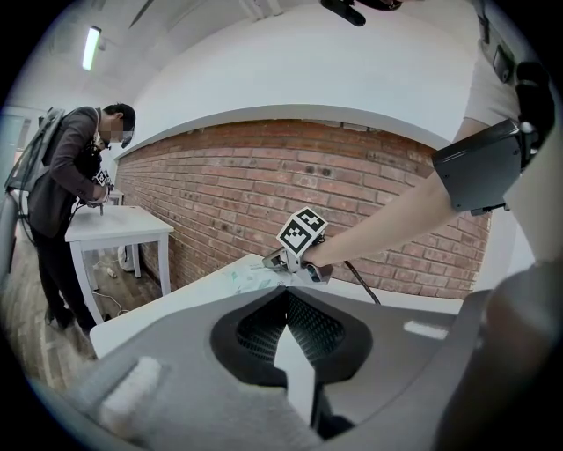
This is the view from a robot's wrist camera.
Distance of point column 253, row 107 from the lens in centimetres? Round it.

About 46 cm from the camera.

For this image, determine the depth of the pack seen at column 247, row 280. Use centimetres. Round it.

Maybe 29 cm.

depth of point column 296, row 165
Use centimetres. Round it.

Depth: 55 cm.

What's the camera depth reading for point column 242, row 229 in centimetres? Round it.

Around 64 cm.

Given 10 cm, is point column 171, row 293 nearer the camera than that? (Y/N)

N

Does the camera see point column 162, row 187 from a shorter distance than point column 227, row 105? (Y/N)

N

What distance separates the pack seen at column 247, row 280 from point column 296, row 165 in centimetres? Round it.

~49 cm

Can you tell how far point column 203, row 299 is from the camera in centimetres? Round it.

Roughly 26 cm.

